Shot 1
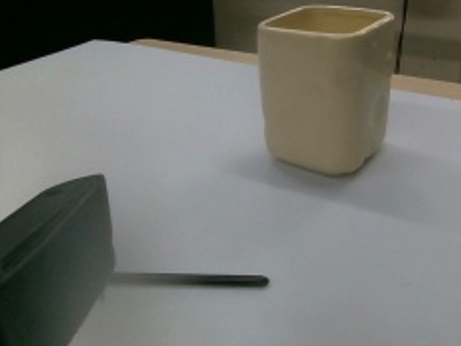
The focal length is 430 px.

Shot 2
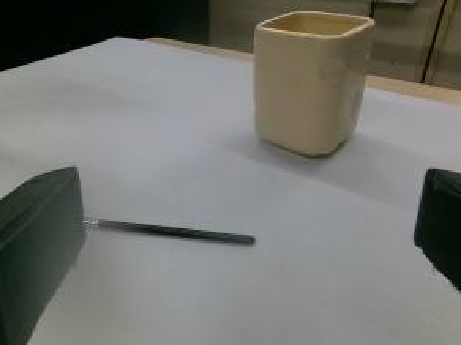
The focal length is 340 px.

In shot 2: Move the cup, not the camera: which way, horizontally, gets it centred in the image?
Left
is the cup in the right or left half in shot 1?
Right
